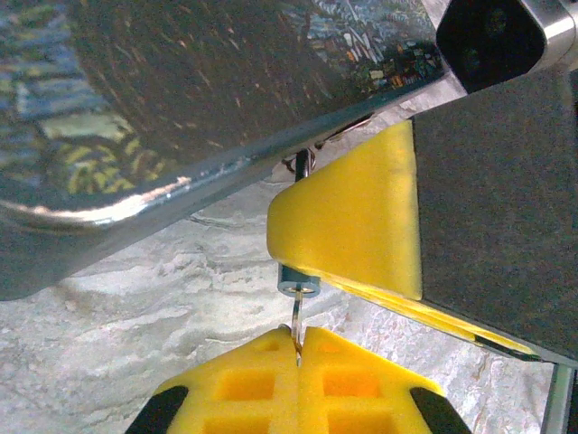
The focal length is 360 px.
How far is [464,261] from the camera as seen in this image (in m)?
0.06

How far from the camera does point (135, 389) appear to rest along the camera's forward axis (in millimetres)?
102

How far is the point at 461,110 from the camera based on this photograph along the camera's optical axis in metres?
0.06

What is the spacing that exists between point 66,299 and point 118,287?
14mm

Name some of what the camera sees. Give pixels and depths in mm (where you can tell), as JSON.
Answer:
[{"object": "thin metal key", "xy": [295, 316]}, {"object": "blue padlock", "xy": [298, 279], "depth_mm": 88}]

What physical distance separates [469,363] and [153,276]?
8.35 inches

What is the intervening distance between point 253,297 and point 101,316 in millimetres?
54

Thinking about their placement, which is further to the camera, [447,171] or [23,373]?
[23,373]

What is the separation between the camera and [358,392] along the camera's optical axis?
0.07 m

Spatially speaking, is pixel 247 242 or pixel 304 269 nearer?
pixel 304 269

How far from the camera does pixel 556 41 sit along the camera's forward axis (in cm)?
10.3

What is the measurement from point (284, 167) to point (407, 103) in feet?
0.57

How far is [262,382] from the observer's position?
71 mm

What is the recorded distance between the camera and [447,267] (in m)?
0.06

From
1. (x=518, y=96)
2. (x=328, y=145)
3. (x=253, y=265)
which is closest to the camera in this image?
(x=518, y=96)

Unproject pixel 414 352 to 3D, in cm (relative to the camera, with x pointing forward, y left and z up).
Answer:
(19.6, -6.8, -7.5)

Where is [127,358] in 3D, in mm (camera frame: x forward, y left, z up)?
(103, 49, -41)

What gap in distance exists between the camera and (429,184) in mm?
61
